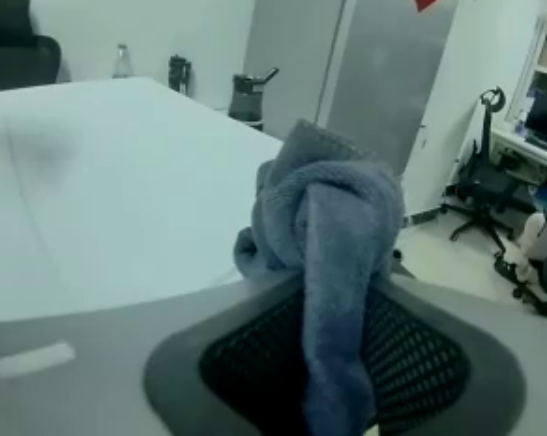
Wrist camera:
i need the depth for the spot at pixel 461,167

around 192.8 centimeters

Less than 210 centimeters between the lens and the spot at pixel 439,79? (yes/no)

yes

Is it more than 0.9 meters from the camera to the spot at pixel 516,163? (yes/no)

yes

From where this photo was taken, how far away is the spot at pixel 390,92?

around 73.4 centimeters

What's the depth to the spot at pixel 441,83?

around 122.1 centimeters

